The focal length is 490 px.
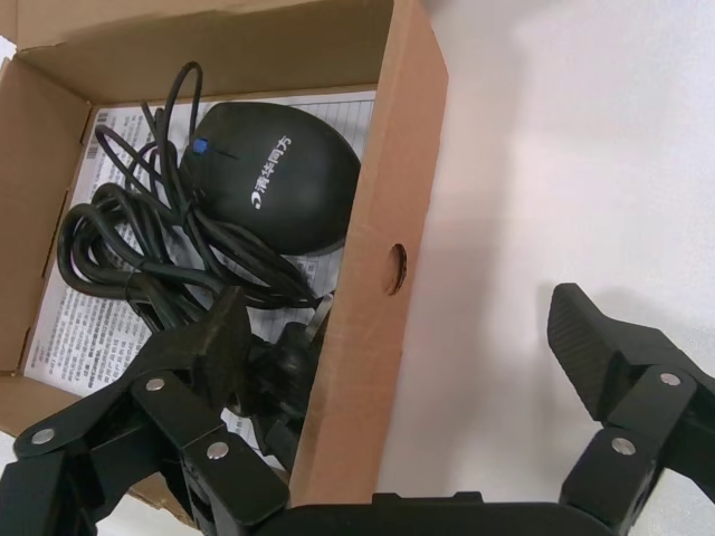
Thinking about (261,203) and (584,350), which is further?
(261,203)

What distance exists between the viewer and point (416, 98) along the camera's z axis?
6.71 inches

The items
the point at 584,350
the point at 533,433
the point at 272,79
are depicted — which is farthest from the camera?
the point at 272,79

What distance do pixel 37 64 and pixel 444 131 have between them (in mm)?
229

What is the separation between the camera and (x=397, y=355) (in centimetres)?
19.1

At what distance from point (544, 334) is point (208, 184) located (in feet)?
0.478

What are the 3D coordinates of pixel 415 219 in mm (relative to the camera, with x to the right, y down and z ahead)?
(22, -19, 188)

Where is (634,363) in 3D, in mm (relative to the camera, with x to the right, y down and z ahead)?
(61, 21, 104)

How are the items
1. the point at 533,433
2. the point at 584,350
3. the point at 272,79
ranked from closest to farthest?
the point at 584,350 < the point at 533,433 < the point at 272,79

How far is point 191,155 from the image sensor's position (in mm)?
216

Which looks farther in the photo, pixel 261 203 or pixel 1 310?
pixel 1 310

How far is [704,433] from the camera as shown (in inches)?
3.67

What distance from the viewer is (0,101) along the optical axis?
0.864 ft

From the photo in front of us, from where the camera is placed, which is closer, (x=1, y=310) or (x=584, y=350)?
(x=584, y=350)

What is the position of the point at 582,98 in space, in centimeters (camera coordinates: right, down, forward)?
(8.3, -6.2, 17.7)

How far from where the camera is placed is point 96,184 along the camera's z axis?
0.960 ft

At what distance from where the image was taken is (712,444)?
0.092 meters

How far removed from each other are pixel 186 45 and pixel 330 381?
0.569ft

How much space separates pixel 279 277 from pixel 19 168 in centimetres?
18.4

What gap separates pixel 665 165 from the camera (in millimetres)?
161

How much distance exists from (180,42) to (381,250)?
0.146 metres

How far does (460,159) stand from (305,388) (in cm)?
10.8

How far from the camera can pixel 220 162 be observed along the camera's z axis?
0.665ft
